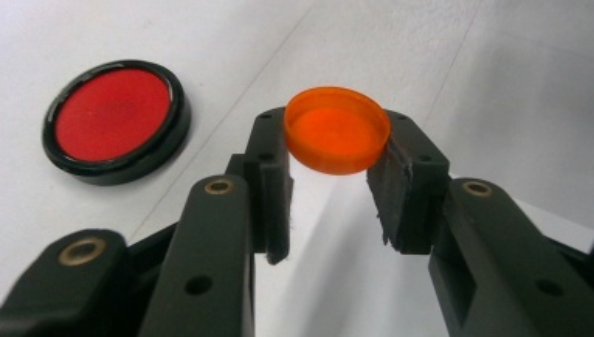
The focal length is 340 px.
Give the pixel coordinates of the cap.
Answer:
[335,131]

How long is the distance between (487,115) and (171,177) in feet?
0.521

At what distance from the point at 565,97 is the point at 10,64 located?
31.4 centimetres

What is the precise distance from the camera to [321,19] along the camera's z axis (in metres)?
0.208

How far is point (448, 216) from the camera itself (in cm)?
7.4

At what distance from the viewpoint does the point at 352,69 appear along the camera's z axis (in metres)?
0.187

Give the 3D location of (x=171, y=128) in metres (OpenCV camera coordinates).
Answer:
(-0.059, -0.019, 0.160)

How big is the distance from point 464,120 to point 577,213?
0.062m

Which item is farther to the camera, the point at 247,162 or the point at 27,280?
the point at 247,162

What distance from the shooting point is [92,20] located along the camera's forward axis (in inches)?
8.72

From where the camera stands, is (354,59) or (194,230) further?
(354,59)

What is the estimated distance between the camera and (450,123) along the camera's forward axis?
166mm

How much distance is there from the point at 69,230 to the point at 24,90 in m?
0.100

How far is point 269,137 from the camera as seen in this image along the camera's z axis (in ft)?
0.298

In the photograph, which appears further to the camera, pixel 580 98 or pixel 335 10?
pixel 335 10

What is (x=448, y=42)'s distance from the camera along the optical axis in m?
0.192

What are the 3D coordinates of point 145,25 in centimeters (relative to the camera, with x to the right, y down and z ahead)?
(-9.6, -9.0, 21.5)

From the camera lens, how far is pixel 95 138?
0.525ft
